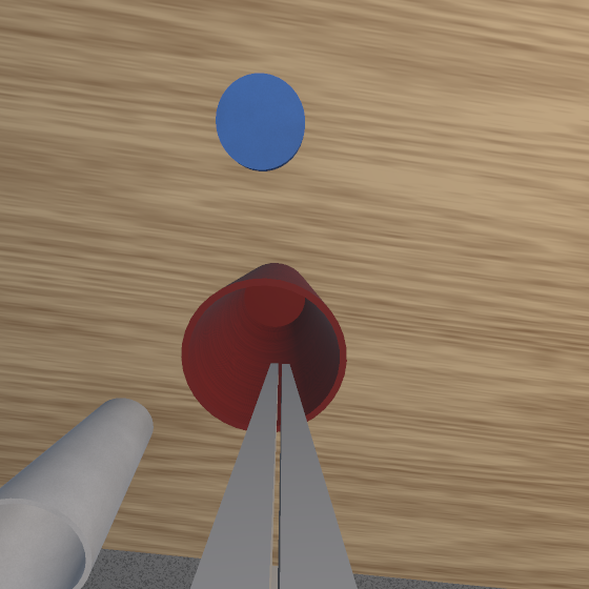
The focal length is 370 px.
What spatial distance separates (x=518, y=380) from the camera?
0.926 feet

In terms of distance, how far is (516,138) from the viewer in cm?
24.2

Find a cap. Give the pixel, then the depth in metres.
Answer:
[260,122], 0.227 metres

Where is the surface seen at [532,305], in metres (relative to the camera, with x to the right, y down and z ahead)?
(0.173, 0.008, 0.269)

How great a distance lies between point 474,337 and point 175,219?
23.2 cm

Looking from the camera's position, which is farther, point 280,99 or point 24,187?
point 24,187

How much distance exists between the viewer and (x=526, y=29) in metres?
0.23

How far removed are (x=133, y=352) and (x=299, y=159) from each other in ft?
0.60

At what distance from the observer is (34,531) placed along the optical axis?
21.4 centimetres

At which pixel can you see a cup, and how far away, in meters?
[262, 339], 0.244 meters

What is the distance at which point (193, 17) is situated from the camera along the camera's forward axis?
22.4cm

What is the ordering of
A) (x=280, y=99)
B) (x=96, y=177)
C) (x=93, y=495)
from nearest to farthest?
(x=93, y=495), (x=280, y=99), (x=96, y=177)

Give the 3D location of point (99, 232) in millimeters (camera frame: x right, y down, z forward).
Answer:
(-134, -42, 253)

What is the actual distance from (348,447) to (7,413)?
0.27m

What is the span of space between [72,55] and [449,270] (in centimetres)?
28.2

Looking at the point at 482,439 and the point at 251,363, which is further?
the point at 482,439

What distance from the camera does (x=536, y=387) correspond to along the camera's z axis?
0.28m

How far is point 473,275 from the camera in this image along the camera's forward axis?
0.863 ft

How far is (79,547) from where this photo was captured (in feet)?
0.70
